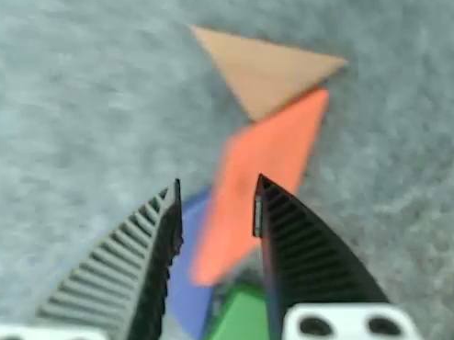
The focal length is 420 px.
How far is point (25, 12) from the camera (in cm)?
12.2
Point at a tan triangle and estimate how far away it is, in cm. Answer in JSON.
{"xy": [267, 66], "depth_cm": 12.6}
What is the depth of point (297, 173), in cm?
13.7
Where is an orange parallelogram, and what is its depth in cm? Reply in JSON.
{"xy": [266, 144], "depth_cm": 12.8}
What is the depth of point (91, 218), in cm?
14.1
